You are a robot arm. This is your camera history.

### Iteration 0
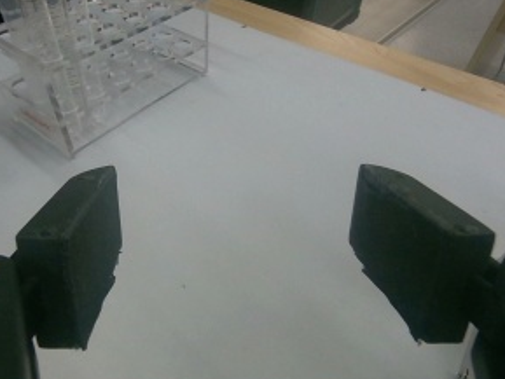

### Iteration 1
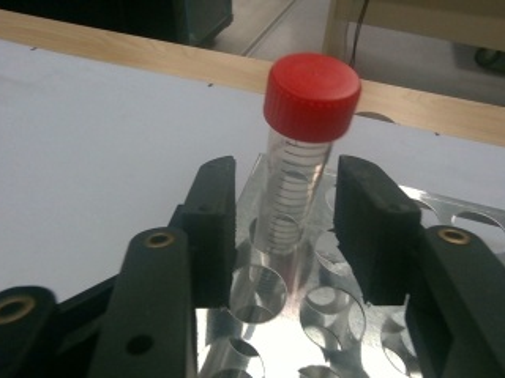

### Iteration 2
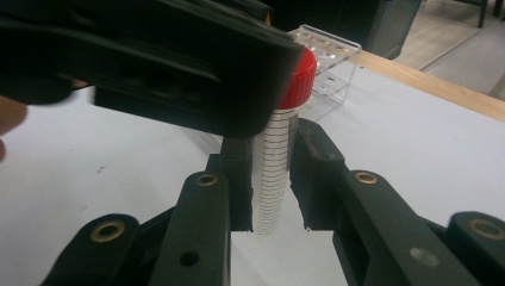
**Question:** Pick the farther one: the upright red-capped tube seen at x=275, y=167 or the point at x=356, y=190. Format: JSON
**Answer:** {"value": "upright red-capped tube seen at x=275, y=167"}

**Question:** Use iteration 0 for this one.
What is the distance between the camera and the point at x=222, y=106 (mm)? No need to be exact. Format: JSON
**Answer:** {"value_mm": 321}

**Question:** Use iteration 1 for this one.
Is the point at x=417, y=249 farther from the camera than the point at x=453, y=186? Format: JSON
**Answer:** {"value": false}

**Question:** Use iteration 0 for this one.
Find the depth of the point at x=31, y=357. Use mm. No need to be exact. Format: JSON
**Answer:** {"value_mm": 49}

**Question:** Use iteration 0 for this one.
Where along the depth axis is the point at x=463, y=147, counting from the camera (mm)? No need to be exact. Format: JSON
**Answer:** {"value_mm": 307}

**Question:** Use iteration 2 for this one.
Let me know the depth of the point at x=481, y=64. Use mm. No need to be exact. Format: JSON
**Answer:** {"value_mm": 1900}

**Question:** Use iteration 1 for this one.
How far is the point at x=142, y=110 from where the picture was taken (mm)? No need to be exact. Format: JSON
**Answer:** {"value_mm": 288}

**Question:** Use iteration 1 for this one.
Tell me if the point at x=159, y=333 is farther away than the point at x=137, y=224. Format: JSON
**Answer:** {"value": false}

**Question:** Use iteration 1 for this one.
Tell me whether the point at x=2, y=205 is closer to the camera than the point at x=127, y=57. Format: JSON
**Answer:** {"value": true}

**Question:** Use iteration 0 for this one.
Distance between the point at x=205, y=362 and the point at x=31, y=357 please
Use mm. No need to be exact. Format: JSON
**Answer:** {"value_mm": 141}

